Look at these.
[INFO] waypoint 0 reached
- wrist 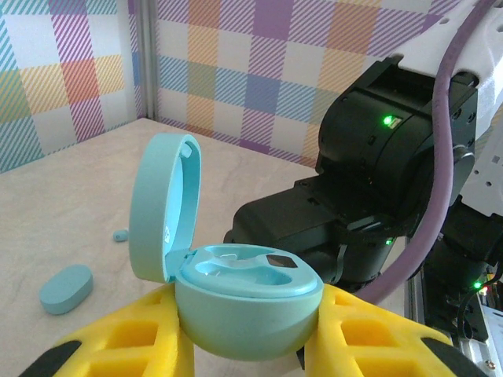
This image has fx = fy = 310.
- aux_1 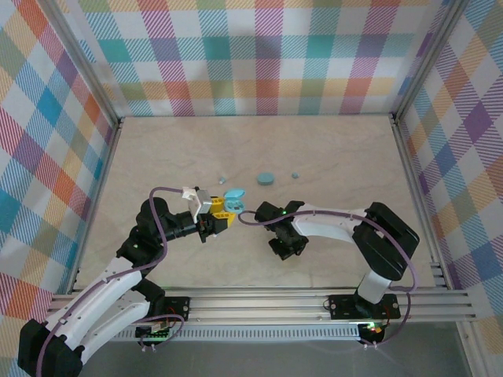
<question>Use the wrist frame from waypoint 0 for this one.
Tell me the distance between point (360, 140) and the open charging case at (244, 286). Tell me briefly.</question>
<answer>Just about 14.3 cm.</answer>
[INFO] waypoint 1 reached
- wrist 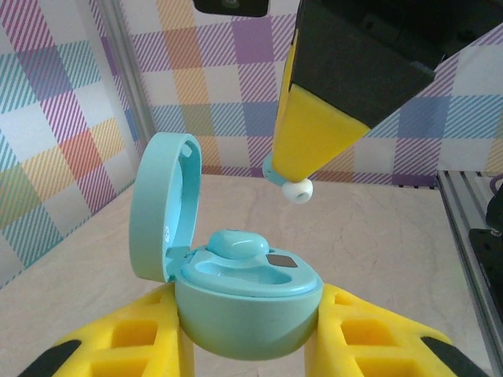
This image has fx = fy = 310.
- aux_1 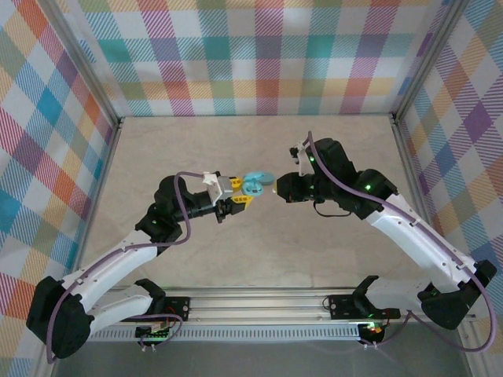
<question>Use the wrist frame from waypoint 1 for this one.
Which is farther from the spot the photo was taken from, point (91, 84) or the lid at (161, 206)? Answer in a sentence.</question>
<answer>Point (91, 84) is the more distant one.</answer>
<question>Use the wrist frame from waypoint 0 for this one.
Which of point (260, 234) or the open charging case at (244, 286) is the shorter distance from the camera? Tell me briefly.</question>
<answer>The open charging case at (244, 286), I think.</answer>
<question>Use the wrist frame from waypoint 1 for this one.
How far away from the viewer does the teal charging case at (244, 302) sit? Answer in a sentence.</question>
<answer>The depth is 6.3 cm.</answer>
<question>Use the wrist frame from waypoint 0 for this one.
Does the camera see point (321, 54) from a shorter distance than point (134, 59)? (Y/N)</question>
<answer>Y</answer>
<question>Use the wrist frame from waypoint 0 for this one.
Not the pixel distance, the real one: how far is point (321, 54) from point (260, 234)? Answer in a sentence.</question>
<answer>It's about 62.9 cm.</answer>
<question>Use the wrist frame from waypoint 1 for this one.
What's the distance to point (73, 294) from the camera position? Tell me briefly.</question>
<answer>Approximately 48.5 cm.</answer>
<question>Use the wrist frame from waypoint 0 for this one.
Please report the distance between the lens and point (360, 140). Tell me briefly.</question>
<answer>Roughly 18.1 cm.</answer>
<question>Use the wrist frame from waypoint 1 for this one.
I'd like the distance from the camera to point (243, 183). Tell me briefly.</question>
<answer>73.2 cm, roughly.</answer>
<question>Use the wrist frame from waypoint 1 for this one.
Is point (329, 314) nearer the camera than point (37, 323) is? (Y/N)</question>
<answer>Y</answer>
